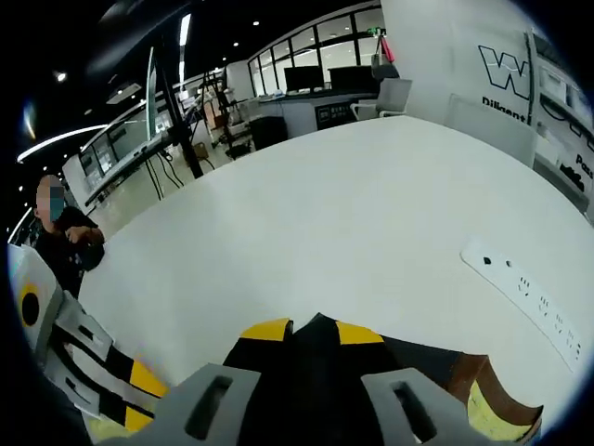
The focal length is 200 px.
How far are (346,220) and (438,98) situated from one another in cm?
233.4

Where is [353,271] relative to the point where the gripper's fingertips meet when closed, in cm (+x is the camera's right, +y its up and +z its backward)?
(2.7, 2.2, -3.4)

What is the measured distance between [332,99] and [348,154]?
1.722m

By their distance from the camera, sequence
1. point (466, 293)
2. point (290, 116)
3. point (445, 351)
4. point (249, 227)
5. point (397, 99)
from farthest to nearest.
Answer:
1. point (290, 116)
2. point (397, 99)
3. point (249, 227)
4. point (466, 293)
5. point (445, 351)

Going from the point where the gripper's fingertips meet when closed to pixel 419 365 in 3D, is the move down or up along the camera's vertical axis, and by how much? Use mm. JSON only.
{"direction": "down", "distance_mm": 33}

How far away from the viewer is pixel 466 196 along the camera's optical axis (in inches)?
8.49

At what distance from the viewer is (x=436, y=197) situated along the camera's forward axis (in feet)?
0.724

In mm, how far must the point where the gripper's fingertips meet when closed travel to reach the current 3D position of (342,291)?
28

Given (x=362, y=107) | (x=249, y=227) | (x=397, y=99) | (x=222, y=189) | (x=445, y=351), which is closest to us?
(x=445, y=351)

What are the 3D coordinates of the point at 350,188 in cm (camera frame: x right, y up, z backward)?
(5.7, 6.1, -25.8)

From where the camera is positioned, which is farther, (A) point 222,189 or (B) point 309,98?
(B) point 309,98

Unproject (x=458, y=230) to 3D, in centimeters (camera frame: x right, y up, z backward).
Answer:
(16.9, 0.2, -17.4)

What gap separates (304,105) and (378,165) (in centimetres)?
173.9

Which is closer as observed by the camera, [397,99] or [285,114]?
[397,99]

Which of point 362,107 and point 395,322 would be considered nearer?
point 395,322

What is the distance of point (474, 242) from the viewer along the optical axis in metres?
0.157

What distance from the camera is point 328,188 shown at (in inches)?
10.38

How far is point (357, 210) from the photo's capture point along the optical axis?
0.220m

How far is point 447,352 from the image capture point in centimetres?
9.2

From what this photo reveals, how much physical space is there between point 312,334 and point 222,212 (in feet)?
0.695

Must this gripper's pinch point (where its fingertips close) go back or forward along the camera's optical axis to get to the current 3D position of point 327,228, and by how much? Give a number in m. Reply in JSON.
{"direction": "forward", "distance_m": 0.078}

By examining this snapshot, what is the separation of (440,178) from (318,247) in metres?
0.237

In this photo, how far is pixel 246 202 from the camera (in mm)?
268

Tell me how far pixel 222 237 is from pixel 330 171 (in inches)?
7.55

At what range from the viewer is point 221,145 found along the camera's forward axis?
3.648 m

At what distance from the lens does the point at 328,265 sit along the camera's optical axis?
6.71 inches

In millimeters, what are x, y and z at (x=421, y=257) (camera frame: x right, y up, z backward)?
(105, -23, -159)
